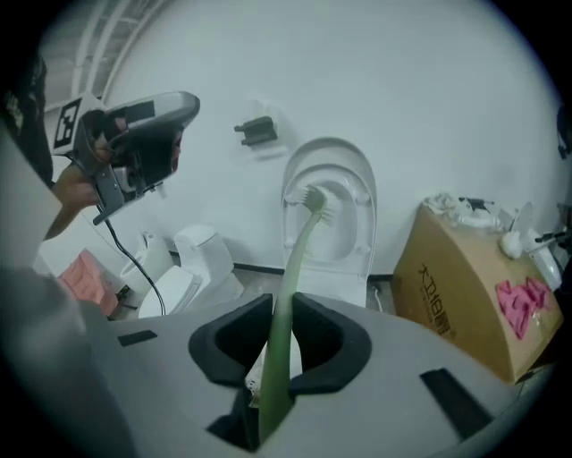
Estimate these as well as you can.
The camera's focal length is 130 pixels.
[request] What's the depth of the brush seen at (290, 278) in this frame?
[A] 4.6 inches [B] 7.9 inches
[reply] [A]
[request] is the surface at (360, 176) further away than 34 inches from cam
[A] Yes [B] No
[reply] [B]
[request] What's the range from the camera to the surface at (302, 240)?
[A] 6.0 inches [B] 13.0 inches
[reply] [A]
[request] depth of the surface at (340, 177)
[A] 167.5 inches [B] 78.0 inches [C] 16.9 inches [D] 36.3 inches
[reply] [C]
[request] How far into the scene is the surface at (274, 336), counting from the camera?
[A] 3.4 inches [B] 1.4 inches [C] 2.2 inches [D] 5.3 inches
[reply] [A]
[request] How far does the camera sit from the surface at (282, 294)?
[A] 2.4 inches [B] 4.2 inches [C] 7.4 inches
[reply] [B]
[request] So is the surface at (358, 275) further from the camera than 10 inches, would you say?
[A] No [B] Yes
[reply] [B]
